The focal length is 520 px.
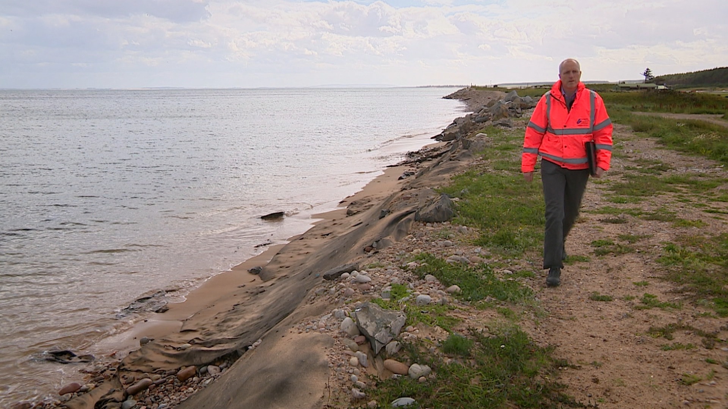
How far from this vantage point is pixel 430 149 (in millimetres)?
21328

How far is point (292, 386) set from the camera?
3578 millimetres

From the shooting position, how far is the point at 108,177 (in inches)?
744

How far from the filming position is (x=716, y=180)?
9453 millimetres

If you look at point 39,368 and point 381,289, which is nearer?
point 381,289

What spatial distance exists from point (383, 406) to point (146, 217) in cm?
1140

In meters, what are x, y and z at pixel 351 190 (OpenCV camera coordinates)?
(-0.38, -0.42, 15.56)

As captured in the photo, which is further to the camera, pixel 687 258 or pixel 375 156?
pixel 375 156

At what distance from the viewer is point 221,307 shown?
746cm

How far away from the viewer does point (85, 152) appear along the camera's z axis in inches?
1031

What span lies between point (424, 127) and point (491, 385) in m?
36.0

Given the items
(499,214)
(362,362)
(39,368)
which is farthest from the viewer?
(499,214)

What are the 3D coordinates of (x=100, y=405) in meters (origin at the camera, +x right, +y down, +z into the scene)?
(-2.58, 1.96, 5.06)

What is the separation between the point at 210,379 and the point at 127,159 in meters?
21.0

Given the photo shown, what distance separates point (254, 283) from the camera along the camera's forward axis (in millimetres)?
8281

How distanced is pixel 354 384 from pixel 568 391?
1.41 m

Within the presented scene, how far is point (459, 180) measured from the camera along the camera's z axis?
996 centimetres

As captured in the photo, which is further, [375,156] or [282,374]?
[375,156]

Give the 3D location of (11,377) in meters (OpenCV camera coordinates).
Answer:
(-4.02, 1.98, 5.92)

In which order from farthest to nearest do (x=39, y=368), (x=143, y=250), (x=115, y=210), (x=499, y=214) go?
(x=115, y=210) → (x=143, y=250) → (x=499, y=214) → (x=39, y=368)

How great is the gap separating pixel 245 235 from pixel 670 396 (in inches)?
367

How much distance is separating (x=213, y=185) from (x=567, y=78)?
14277 mm

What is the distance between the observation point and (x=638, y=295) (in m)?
4.83
